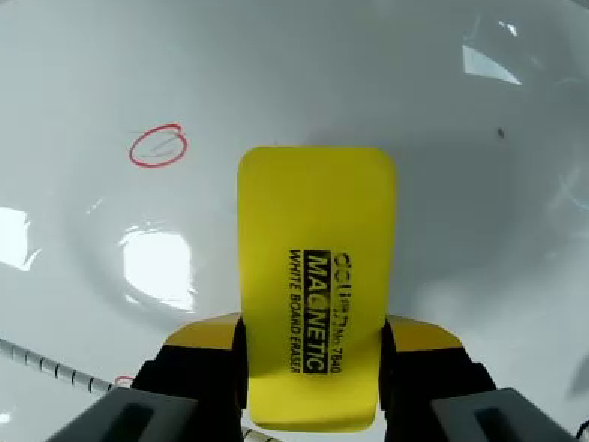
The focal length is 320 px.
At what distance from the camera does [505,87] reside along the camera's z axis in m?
0.139

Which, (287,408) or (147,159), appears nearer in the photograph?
(287,408)

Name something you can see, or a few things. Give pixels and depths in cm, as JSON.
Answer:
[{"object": "eraser", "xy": [316, 265], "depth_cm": 9.7}]

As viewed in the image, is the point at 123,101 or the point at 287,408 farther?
the point at 123,101

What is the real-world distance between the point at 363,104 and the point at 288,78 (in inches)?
1.56

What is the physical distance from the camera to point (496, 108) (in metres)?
0.140

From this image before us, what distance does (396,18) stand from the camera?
139 millimetres

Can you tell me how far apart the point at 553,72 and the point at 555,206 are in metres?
0.087

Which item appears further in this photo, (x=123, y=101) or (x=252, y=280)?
(x=123, y=101)

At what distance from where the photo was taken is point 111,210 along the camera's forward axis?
0.157m

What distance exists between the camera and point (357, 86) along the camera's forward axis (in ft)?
0.473

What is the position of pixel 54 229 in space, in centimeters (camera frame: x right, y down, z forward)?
(-15.5, 1.1, 16.2)

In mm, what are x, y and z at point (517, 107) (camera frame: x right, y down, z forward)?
(128, -62, 139)

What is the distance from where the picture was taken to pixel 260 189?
9.6 centimetres

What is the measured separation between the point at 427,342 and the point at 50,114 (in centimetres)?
24.0

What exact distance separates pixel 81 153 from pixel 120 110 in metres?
0.037

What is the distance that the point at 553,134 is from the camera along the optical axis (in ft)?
0.456

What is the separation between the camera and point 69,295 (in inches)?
6.50
